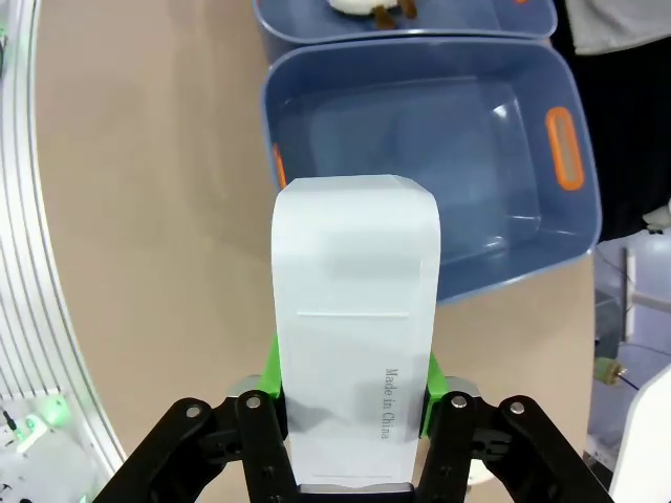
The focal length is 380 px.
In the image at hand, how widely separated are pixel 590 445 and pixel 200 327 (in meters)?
2.06

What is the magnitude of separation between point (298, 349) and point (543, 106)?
34.4cm

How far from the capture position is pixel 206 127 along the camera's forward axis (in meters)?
0.32

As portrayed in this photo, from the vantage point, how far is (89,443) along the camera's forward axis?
0.47 metres

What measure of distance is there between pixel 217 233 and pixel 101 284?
0.422 ft

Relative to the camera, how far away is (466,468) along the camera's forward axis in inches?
3.06

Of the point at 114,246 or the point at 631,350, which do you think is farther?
the point at 631,350

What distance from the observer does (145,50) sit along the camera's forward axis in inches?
11.82

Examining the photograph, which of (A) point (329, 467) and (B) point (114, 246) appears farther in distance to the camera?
(B) point (114, 246)

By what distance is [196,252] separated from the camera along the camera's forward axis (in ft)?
1.08

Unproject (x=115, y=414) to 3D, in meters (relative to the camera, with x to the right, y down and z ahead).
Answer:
(-0.232, 0.164, 0.330)

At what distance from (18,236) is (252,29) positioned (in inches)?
17.67

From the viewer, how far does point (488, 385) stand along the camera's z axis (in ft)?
1.28

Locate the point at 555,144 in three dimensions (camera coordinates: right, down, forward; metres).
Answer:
(0.212, -0.111, 0.316)

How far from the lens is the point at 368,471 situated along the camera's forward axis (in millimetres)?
119

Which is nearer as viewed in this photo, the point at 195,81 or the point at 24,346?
the point at 195,81

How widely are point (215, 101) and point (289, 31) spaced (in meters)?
0.10

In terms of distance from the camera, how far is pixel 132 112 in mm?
306

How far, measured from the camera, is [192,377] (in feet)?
1.11

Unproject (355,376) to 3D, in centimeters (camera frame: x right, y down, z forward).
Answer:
(0.6, 3.4, 10.7)

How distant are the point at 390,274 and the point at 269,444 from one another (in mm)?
53

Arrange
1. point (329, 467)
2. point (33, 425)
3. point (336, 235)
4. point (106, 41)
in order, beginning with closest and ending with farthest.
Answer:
1. point (336, 235)
2. point (329, 467)
3. point (106, 41)
4. point (33, 425)

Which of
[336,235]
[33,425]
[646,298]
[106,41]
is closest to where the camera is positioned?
[336,235]
